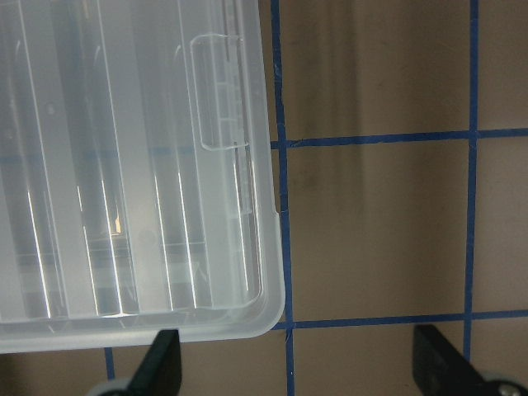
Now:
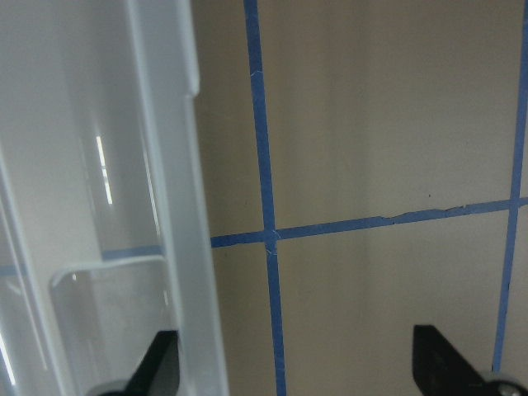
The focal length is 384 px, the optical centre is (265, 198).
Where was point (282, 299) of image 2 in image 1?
[477, 185]
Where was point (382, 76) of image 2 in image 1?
out of view
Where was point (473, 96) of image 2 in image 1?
out of view
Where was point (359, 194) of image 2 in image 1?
out of view
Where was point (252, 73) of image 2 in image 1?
[471, 20]
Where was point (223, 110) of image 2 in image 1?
[450, 44]
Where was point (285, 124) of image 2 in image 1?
[490, 55]
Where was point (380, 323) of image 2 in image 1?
out of view
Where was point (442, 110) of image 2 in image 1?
out of view
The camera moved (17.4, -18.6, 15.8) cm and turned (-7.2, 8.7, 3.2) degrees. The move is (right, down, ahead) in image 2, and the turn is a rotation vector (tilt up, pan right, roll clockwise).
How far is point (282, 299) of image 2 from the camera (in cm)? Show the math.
Same point in image 1: (477, 185)
Lens distortion: small
Corrected for the turn = (477, 185) rotated by (7.2, -8.7, -3.2) degrees = (406, 129)
Parallax in y = 129 - 299 = -170 px
Pixels from centre = 129 - 198 = -69 px
Depth = (focal length * move down - pixels from centre * move ahead) / parallax = (384 * (-18.6) - (-69) * 15.8) / (-170) = (-7142.4 - (-1090.2)) / (-170) = -6052.2 / (-170) = 35.6 cm
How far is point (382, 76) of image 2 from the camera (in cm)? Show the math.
Same point in image 1: out of view, so can't triangulate
Depth by eye ≈ 31.6 cm
